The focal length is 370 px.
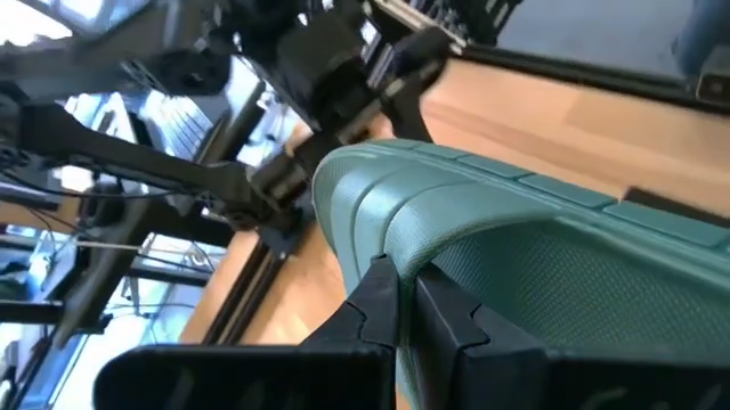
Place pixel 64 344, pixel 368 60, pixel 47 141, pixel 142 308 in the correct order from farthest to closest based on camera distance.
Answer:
1. pixel 142 308
2. pixel 64 344
3. pixel 368 60
4. pixel 47 141

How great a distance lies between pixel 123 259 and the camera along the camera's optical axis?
874 mm

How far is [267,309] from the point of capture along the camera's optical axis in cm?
65.5

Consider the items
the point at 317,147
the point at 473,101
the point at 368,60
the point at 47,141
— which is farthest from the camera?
the point at 368,60

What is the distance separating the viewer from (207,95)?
1.022 ft

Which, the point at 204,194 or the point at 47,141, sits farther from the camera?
the point at 204,194

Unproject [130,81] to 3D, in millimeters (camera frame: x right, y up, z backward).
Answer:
(-204, 109, -313)

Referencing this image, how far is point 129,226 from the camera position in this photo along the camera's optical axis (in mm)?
797

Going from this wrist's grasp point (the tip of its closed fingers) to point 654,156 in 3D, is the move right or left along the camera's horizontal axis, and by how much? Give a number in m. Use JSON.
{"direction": "right", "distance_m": 0.271}

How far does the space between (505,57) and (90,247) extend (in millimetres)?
1019

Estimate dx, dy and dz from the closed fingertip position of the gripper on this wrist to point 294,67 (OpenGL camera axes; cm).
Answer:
(-5.9, 11.2, -13.4)

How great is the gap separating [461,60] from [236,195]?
15.19 inches

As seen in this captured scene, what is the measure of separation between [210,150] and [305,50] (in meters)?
0.600

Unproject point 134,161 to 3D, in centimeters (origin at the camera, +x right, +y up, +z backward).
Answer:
(-29.2, 5.9, -45.6)

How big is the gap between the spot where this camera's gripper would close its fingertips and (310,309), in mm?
511

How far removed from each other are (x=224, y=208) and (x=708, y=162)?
1.832ft

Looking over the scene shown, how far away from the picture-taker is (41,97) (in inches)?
13.21

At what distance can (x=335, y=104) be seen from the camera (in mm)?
264

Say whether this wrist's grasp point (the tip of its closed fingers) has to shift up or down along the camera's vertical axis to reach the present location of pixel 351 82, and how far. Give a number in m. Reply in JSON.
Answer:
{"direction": "up", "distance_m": 0.108}

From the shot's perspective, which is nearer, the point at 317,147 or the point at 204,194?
the point at 317,147

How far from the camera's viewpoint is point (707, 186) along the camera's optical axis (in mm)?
327

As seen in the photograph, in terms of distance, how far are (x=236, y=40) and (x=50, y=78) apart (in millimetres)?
182

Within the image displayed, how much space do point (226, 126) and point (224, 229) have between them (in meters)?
0.300

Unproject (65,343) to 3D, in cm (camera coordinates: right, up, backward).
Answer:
(-76.0, -34.0, -91.6)

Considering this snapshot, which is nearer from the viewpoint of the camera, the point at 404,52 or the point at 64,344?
the point at 404,52

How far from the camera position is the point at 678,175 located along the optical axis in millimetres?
343

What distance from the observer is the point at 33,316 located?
2.921ft
